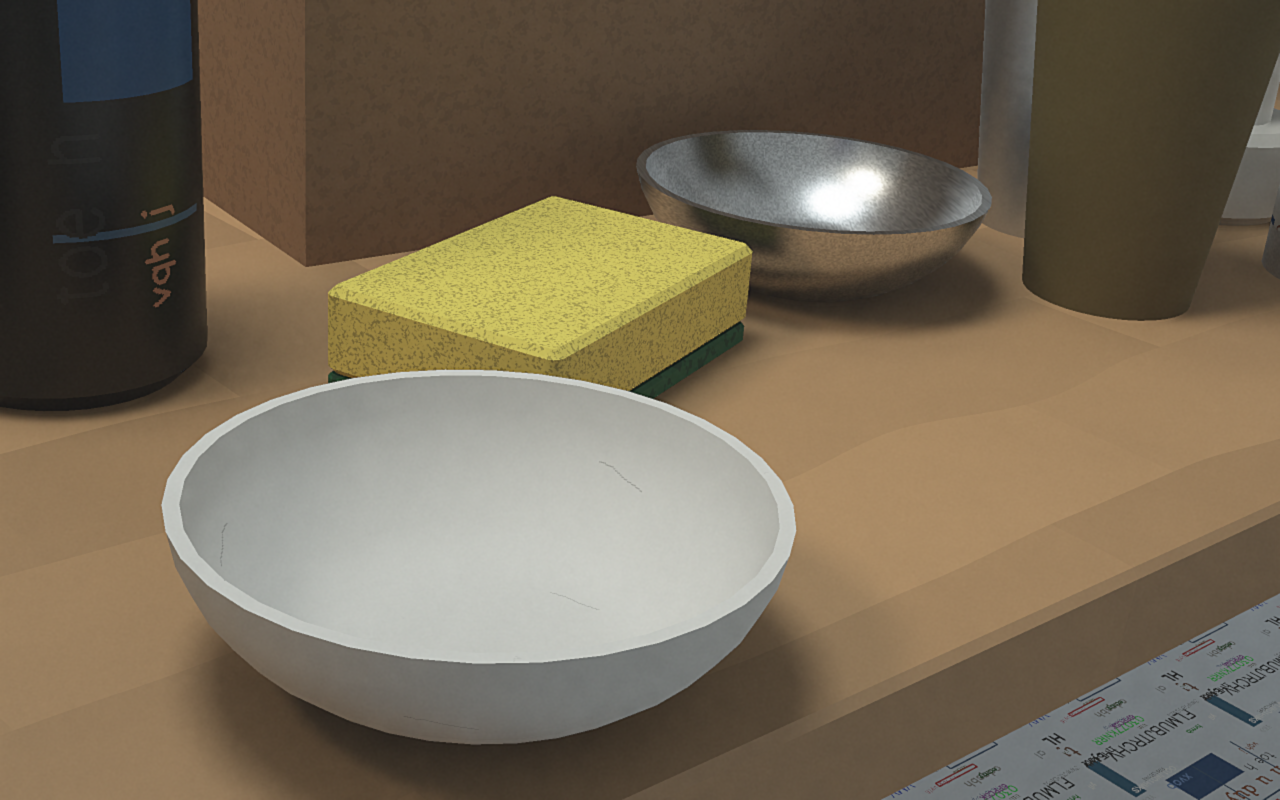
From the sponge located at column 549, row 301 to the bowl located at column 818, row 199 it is 18.1 cm.
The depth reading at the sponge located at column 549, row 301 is 41.8 cm.
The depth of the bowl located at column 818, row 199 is 57.3 cm.
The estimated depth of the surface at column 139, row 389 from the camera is 41.0 cm.
